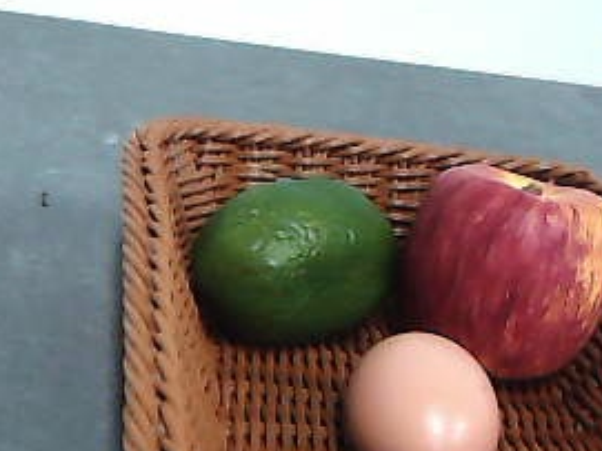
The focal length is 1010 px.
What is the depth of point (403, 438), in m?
0.285
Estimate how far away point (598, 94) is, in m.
0.734
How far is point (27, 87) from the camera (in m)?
0.588
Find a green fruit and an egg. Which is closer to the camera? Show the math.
Green fruit: at (292, 261), depth ~ 33.5 cm
Egg: at (420, 405), depth ~ 28.8 cm
Depths: 28.8 < 33.5
Answer: egg
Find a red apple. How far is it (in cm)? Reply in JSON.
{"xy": [509, 256], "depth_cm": 33.0}
